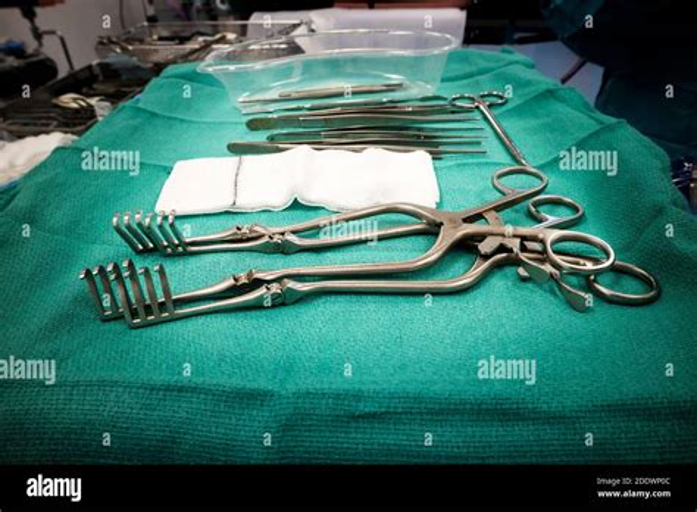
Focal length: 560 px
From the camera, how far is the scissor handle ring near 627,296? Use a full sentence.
The camera is separated from the scissor handle ring near 627,296 by 24.7 centimeters.

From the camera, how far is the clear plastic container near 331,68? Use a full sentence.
The camera is separated from the clear plastic container near 331,68 by 47.3 centimeters.

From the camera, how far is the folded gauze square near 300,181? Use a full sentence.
The camera is separated from the folded gauze square near 300,181 by 32.7 centimeters.

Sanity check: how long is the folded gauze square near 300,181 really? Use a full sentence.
Physically, the folded gauze square near 300,181 is about 16.0 centimeters in length.

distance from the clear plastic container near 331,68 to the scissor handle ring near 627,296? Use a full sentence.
The distance separating the clear plastic container near 331,68 and the scissor handle ring near 627,296 is roughly 31.7 centimeters.

